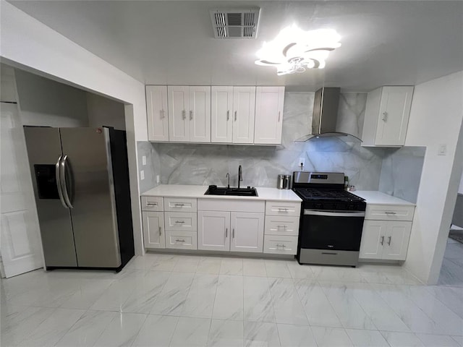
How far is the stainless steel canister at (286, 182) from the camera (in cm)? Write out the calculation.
Endpoints: (287, 174), (286, 189)
True span ≈ 23.6 cm
Span in pixels = √((287 − 286)² + (189 − 174)²) = 15 px
Focal length ≈ 180 px
Distance = focal length × true span ÷ span in pixels = 180 × 23.6 ÷ 15 = 283.2 cm
